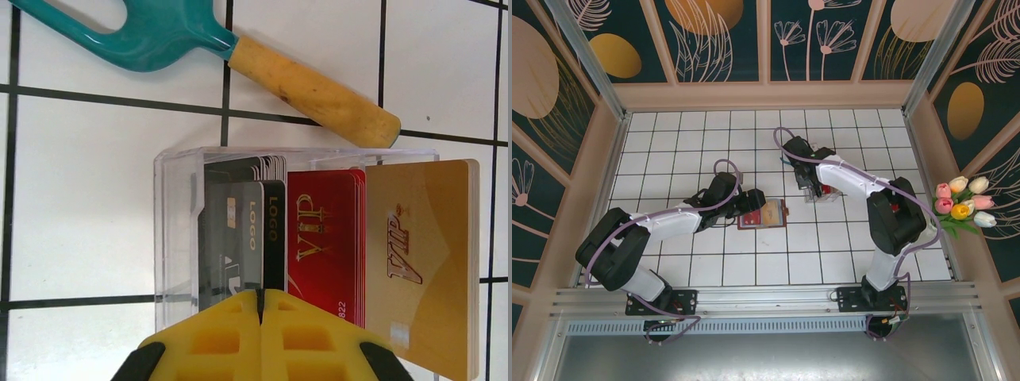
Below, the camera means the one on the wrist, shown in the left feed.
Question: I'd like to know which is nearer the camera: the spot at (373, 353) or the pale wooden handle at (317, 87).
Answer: the spot at (373, 353)

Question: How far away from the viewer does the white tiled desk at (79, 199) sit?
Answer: approx. 15.1 centimetres

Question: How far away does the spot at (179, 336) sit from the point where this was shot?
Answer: approx. 6.6 centimetres

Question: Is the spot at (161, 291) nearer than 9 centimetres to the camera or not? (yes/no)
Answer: no

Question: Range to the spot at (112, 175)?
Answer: approx. 15.5 centimetres

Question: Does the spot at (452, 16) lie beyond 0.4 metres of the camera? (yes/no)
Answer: no

